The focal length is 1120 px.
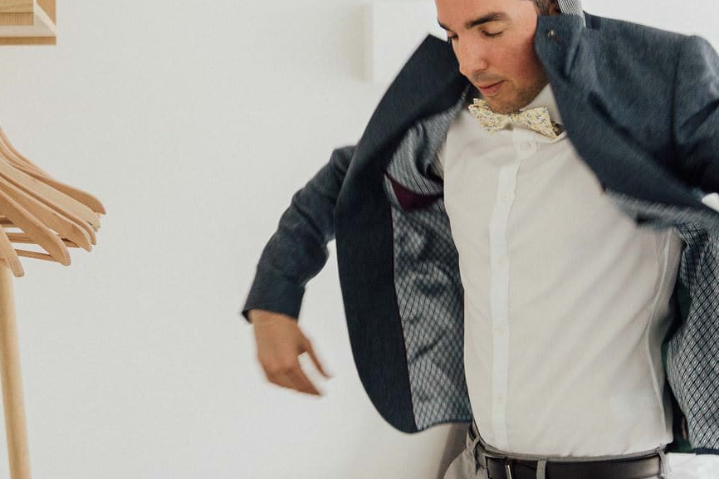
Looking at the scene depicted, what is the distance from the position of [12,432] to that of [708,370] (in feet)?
4.09

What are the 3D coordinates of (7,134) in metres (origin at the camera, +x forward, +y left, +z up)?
(2.51, 0.81, 0.24)

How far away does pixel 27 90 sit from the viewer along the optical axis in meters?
2.47

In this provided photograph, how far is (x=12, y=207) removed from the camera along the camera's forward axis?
4.92 ft

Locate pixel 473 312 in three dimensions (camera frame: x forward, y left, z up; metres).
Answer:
(1.66, -0.16, -0.10)

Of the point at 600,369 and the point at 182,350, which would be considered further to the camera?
the point at 182,350

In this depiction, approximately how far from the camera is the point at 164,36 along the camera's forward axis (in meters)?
2.53

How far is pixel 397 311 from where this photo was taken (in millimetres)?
1775

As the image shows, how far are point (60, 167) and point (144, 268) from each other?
1.00ft

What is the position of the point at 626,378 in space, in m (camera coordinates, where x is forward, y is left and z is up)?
(1.55, -0.34, -0.18)

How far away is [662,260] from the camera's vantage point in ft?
5.11

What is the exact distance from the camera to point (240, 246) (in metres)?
2.62

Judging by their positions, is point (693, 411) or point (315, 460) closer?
point (693, 411)

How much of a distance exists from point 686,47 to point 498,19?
23 centimetres

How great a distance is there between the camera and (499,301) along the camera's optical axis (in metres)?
1.59

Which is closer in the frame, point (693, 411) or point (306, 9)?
point (693, 411)

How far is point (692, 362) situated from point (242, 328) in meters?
1.29

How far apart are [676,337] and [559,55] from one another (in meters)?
0.41

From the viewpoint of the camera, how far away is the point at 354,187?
5.50 feet

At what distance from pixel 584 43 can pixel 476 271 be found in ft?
1.17

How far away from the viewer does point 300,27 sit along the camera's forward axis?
2606mm
